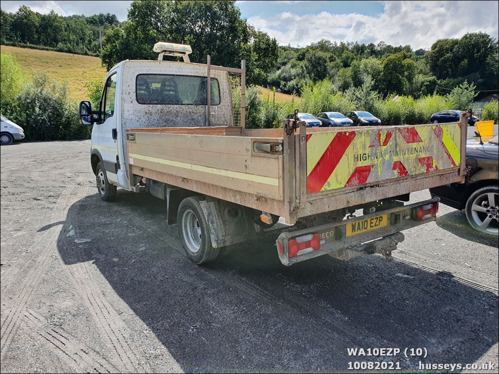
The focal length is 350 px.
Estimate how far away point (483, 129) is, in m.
4.60
